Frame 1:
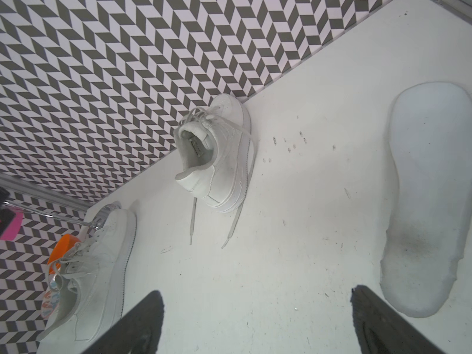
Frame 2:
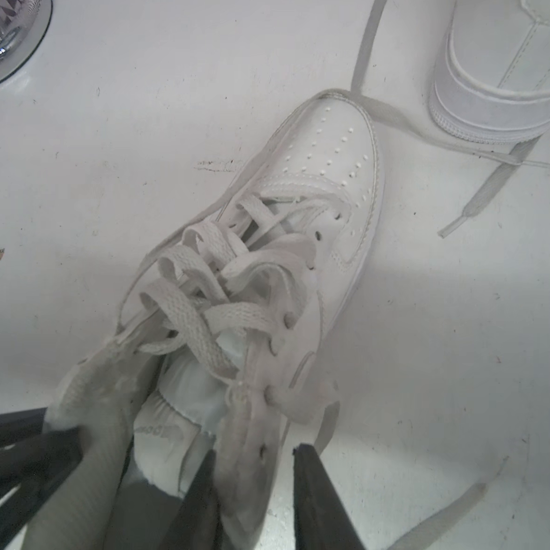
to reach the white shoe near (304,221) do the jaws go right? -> yep
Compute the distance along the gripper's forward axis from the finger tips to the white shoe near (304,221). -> Approximately 9.5 cm.
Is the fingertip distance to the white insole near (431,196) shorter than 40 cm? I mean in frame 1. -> yep
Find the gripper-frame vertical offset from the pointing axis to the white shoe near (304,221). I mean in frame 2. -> Around 4.1 cm up, I think.
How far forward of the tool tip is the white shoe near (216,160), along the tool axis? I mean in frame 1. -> About 23.0 cm along the axis.
